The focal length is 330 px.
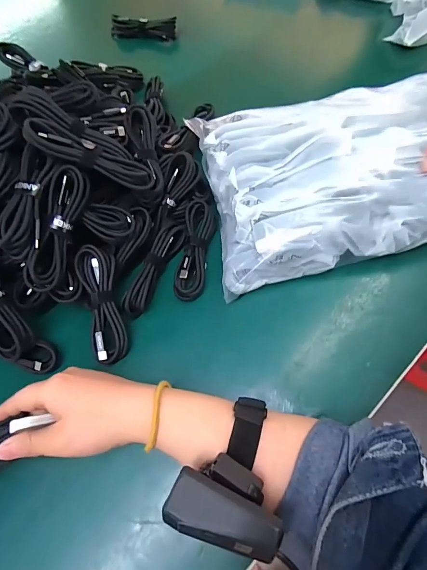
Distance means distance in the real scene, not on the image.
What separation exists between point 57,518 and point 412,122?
519 millimetres

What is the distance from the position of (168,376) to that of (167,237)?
0.495 ft

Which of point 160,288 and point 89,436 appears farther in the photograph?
point 160,288

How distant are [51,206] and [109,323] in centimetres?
11.9

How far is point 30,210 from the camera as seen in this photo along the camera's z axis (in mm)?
287

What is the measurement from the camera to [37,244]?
282 mm

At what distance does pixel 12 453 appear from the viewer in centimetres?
24.4

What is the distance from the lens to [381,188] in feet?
1.028

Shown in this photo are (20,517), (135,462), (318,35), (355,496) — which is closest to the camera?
(355,496)

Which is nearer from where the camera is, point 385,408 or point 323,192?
point 323,192

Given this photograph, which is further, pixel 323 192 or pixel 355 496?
pixel 323 192

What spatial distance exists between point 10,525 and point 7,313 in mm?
191

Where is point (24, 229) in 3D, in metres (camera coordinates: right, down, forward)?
(-0.161, -0.048, 0.281)

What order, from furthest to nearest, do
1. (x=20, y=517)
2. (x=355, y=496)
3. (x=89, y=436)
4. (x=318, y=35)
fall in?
(x=318, y=35) > (x=20, y=517) > (x=89, y=436) > (x=355, y=496)

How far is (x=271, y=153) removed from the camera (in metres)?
0.342

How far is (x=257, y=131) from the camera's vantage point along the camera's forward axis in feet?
1.166

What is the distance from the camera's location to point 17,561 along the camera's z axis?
290 millimetres

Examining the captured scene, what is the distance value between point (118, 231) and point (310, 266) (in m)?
0.194

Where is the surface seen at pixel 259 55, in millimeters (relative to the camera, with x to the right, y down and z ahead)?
(100, -496, 712)

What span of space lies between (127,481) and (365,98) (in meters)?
0.483

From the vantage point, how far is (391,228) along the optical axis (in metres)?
0.315

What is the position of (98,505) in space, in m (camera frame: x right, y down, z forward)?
(-0.116, 0.222, 0.332)

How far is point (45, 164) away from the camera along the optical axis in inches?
11.79
